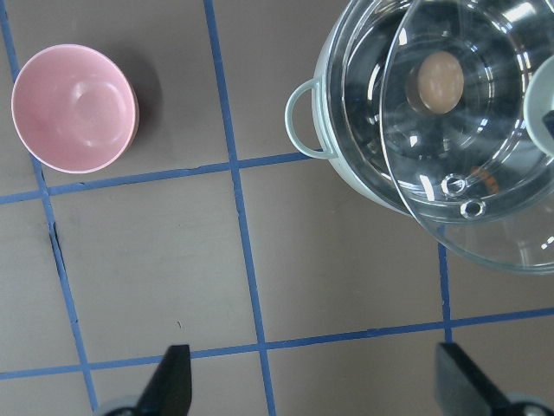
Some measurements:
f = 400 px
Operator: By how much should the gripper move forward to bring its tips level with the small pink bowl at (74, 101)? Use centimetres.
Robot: around 32.0 centimetres
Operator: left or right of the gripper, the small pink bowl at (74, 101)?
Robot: left
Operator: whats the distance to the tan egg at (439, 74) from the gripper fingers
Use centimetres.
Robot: around 32.9 centimetres
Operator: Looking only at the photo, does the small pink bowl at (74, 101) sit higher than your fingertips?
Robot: yes
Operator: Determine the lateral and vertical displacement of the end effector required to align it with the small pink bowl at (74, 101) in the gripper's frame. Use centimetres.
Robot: 25.0 centimetres left / 14.9 centimetres up
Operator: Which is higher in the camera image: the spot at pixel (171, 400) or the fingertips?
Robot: the fingertips
